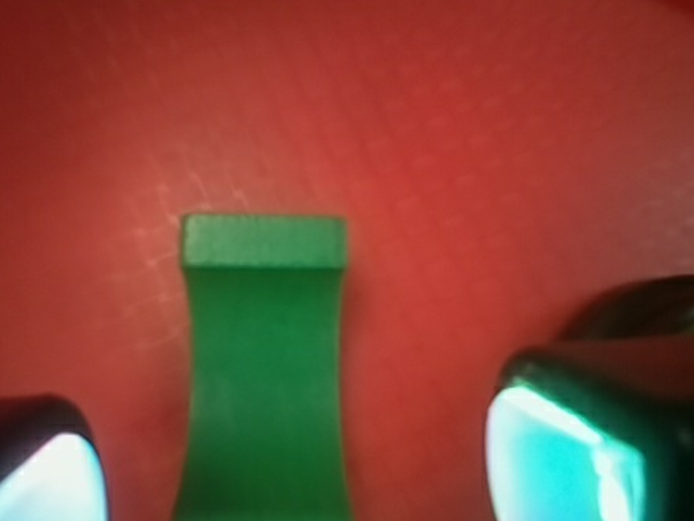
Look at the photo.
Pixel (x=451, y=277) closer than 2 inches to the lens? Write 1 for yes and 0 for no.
0
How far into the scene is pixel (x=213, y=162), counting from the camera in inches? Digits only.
4.9
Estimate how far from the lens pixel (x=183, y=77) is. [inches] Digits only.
5.0
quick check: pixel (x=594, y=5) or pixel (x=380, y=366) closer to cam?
pixel (x=380, y=366)
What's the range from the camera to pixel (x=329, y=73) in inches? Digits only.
5.2
